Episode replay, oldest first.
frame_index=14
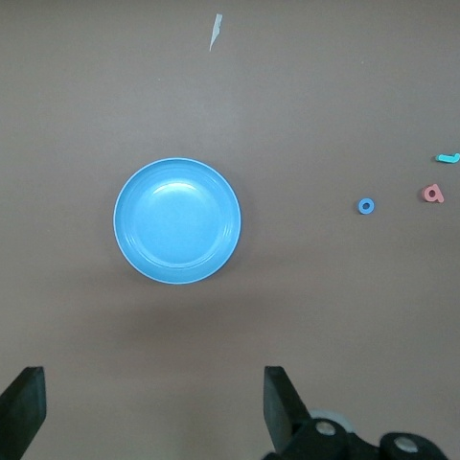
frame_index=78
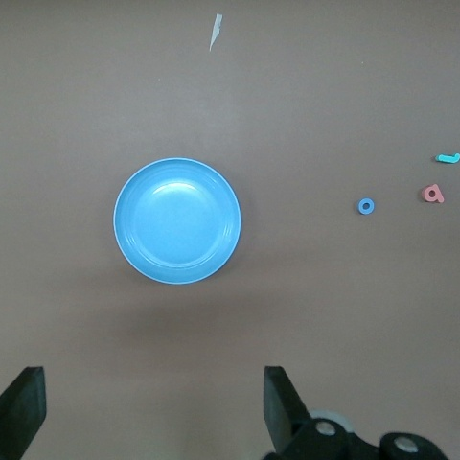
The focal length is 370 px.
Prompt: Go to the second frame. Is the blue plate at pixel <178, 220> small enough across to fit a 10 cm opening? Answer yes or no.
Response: No.

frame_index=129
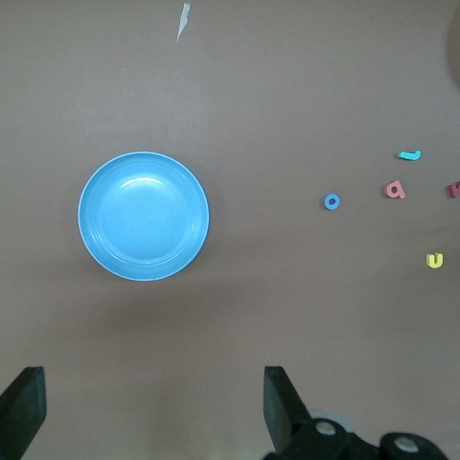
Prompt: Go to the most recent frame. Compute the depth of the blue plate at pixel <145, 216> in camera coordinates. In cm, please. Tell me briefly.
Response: Somewhere near 57.6 cm.

